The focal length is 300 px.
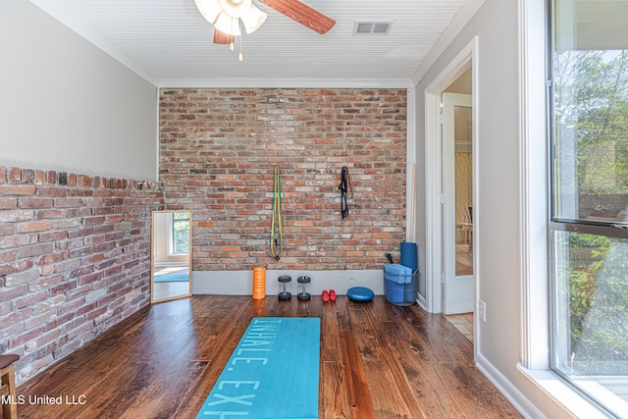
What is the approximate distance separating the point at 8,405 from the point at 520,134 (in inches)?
120

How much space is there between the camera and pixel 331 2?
7.55ft

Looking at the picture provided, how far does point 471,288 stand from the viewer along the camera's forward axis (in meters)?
3.26

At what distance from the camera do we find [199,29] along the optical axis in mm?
2678

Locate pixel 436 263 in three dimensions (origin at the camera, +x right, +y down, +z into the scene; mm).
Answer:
(1301, 575, 3236)

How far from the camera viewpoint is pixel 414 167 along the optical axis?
373cm

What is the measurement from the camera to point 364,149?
3812 mm

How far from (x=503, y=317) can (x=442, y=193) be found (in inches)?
63.5

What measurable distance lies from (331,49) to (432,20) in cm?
94

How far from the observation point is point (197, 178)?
383 cm

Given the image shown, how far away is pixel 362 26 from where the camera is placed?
262 centimetres

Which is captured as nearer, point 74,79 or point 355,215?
point 74,79

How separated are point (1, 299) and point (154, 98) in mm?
2689

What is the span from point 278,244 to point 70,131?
7.57 feet

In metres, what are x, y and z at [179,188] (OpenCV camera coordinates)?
(-1.70, -0.26, 3.83)

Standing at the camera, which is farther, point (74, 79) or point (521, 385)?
point (74, 79)

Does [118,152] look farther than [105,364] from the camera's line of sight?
Yes

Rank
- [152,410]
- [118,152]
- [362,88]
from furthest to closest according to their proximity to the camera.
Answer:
[362,88] → [118,152] → [152,410]

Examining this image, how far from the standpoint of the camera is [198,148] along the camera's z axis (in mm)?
3828

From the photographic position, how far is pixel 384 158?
382cm

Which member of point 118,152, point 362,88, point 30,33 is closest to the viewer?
point 30,33

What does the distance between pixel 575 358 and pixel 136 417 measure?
2.33 meters

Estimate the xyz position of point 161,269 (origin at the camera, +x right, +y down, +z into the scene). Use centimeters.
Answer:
(-184, 72, 367)
